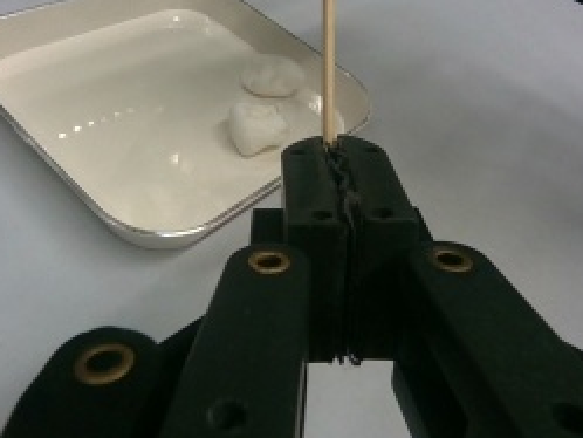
Query: the white marshmallow at (258, 125) how wide
Give it in mm.
Result: approx. 26 millimetres
Query: How far does the camera sit from the white marshmallow at (258, 125) in mm?
Result: approx. 229 millimetres
